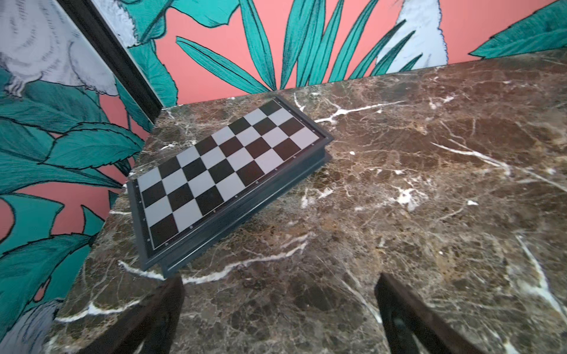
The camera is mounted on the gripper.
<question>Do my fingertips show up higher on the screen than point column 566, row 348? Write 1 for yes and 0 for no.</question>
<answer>1</answer>
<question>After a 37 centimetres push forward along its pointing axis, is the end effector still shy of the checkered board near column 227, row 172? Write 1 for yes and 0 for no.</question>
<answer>0</answer>
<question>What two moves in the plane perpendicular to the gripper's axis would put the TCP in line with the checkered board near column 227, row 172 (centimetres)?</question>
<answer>left 6.5 centimetres and down 2.7 centimetres</answer>
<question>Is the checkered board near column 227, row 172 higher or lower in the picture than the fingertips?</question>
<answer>higher</answer>
